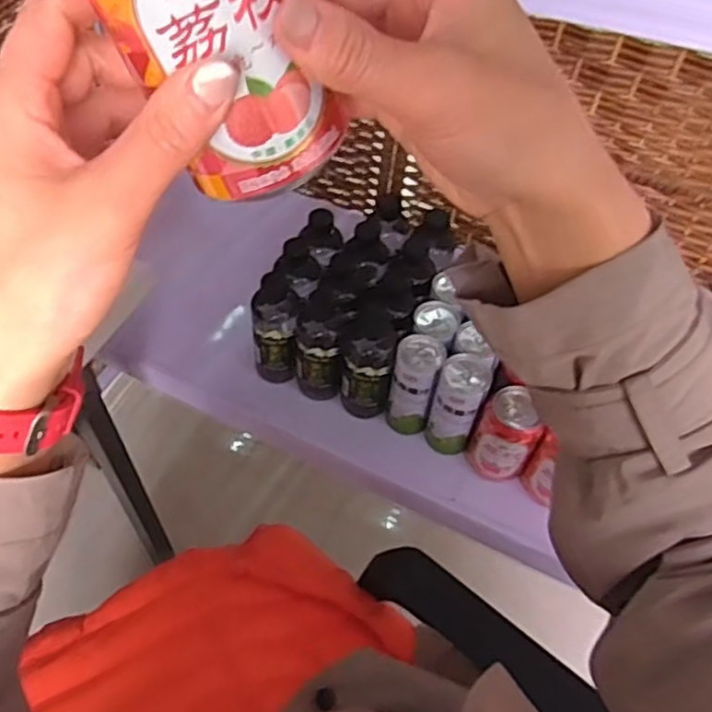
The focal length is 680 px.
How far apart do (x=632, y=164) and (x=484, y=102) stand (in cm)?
77.1

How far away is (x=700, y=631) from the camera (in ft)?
0.959

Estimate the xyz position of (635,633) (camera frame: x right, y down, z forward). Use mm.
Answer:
(118, 119, 314)

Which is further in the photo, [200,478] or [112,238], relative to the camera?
[200,478]

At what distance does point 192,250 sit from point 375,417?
0.346m

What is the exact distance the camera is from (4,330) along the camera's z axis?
0.670 ft

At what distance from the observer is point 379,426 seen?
2.786ft

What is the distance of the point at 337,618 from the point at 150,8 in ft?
1.890

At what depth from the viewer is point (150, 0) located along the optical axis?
18.6 cm

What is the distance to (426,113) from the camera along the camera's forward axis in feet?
0.715

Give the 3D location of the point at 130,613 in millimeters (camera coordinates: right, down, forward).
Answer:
(-224, 253, 655)

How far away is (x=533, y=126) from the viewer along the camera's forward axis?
220 millimetres

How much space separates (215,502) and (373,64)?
3.891 ft

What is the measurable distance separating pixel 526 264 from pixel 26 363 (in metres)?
0.188

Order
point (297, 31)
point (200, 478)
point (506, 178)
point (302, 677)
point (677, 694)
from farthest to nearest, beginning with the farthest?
point (200, 478)
point (302, 677)
point (677, 694)
point (506, 178)
point (297, 31)

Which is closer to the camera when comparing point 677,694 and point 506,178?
point 506,178

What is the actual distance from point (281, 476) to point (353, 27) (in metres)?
1.163

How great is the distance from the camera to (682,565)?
0.317 metres

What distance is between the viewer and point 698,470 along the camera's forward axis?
0.296 metres

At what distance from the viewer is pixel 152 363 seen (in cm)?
88.2

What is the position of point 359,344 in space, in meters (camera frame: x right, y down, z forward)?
(0.000, -0.013, 0.759)

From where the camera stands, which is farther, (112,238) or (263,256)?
(263,256)

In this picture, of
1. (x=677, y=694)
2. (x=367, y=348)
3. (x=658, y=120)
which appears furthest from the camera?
(x=658, y=120)
